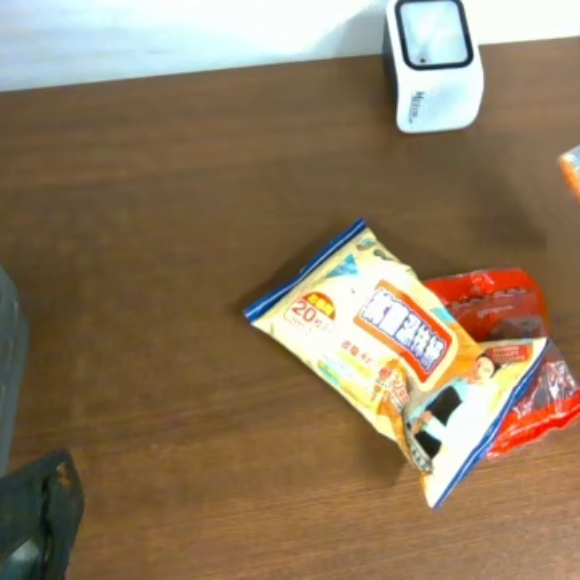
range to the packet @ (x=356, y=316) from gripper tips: 0.309 m
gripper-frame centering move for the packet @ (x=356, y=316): right: 0.012 m, then down: 0.123 m
